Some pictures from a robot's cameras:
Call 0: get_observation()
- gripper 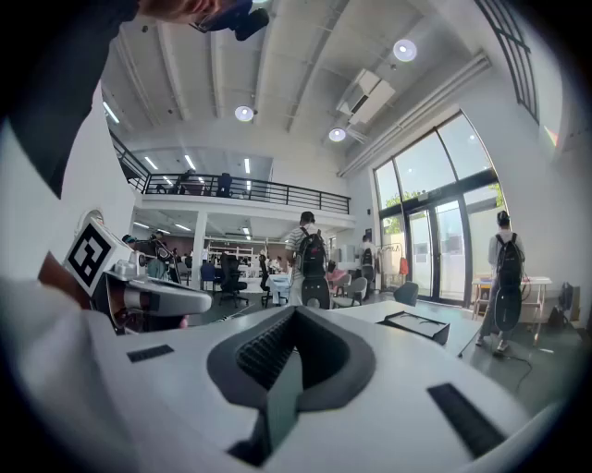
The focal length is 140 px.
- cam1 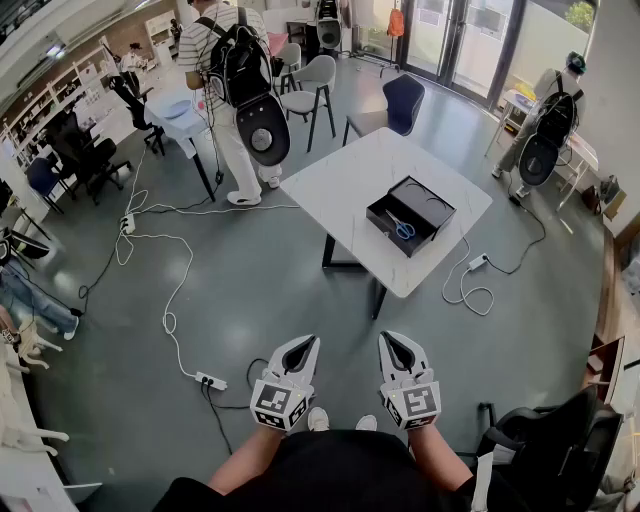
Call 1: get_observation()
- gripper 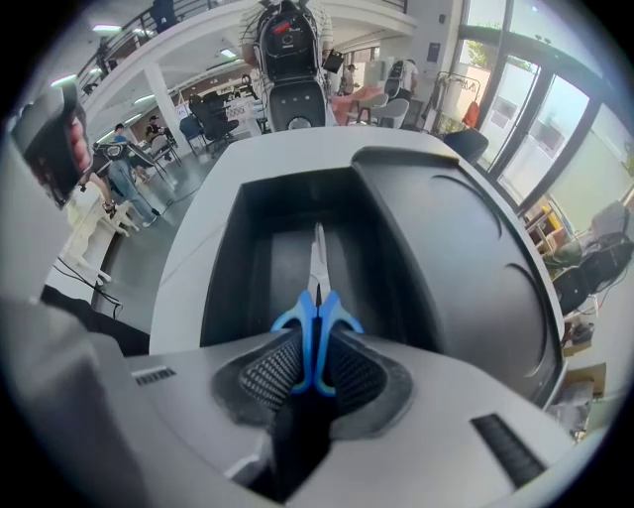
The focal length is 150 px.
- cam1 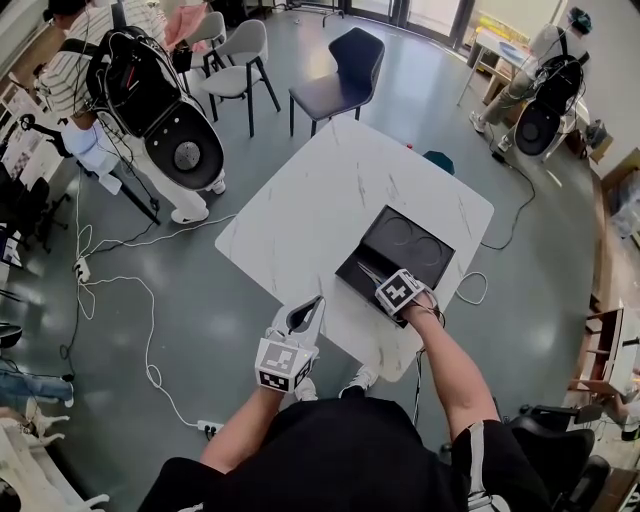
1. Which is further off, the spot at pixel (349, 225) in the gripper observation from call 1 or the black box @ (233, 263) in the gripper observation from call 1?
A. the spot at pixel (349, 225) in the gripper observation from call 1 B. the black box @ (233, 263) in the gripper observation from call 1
A
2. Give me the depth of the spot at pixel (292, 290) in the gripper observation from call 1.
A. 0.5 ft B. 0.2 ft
A
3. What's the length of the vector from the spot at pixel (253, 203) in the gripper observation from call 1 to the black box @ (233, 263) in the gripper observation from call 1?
0.3 ft
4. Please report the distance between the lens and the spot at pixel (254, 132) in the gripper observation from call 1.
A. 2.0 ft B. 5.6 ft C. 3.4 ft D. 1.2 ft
C
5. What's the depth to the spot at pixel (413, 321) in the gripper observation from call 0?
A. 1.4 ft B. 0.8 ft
A
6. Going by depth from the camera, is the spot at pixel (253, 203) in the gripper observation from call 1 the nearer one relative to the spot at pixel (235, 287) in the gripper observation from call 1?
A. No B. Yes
A
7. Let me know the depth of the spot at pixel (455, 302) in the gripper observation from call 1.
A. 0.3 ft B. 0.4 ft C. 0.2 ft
C
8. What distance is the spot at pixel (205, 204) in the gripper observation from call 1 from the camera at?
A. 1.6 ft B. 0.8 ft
B
